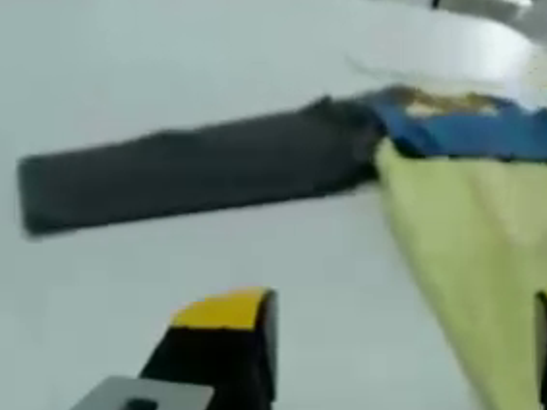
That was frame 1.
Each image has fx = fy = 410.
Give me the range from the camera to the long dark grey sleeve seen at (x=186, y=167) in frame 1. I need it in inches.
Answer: 13.2 inches
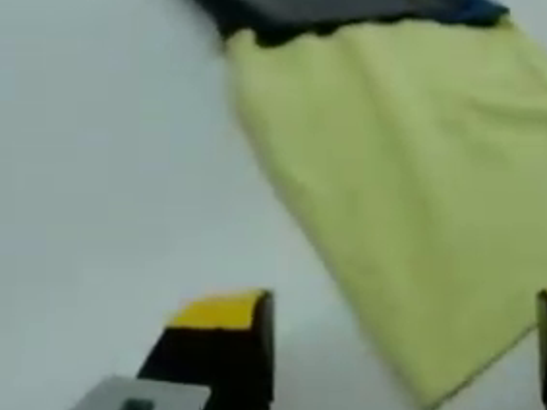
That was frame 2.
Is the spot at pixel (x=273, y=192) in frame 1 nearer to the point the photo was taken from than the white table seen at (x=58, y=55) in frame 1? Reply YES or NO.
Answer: YES
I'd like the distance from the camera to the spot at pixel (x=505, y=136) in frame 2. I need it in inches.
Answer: 9.6 inches
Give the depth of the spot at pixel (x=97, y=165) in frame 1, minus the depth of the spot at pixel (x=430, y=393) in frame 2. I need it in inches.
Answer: 7.2 inches
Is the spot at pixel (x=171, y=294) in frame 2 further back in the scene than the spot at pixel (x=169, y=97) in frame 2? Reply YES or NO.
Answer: NO
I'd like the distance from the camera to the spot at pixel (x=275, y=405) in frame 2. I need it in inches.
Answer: 5.4 inches
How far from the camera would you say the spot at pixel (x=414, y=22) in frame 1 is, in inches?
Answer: 36.5 inches
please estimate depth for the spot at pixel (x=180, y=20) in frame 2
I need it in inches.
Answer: 11.3 inches
